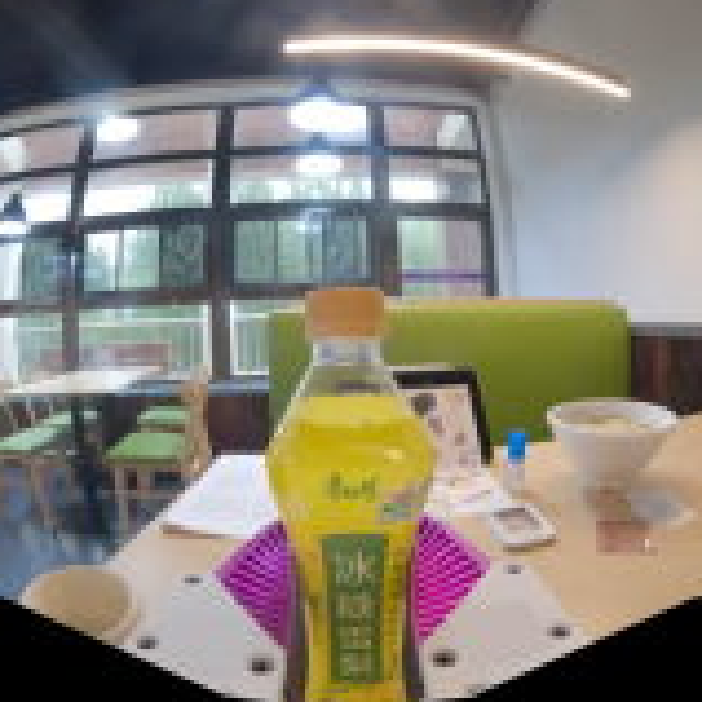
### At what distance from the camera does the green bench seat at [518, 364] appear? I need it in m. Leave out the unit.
1.22

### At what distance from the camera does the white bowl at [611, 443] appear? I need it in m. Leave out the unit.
0.36

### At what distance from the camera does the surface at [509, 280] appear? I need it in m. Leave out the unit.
2.83

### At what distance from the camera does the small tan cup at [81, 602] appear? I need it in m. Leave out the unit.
0.16

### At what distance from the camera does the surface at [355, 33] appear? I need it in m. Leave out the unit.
2.13

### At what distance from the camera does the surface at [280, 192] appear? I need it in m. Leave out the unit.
2.88

